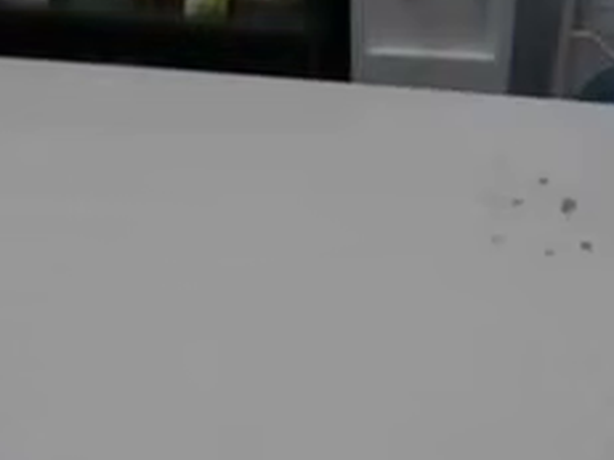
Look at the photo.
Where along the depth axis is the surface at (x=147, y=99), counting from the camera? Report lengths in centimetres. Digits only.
64.3

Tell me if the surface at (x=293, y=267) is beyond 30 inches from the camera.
no

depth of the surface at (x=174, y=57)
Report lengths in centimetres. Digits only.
202.3

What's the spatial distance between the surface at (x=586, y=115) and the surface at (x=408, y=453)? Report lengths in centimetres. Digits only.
34.7

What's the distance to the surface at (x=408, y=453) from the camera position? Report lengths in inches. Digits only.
13.3

